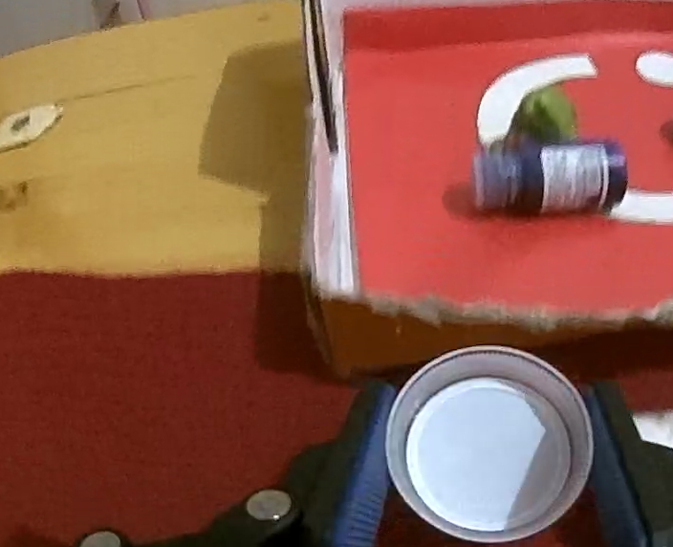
Need to know if pixel [61, 482] is further from the camera than pixel [338, 158]. Write 1 for yes and 0 for no. 0
Let me know the depth of pixel [468, 402]. (in centimeters) Reply in plain English. 11.7 cm.
How distant is pixel [542, 126] from pixel [27, 404]? (in centimeters) Reply in plain English. Best guess: 22.3 cm.
How far into the scene is pixel [500, 103], counting from the camera? (in centimeters) Reply in plain English. Estimated at 26.4 cm.
Need to know the nearer one: pixel [361, 94] or pixel [542, 126]. Reply in plain English. Should be pixel [542, 126].
Distance of pixel [27, 404] from the lens? (in centimeters) Reply in plain English. 19.8 cm, roughly.
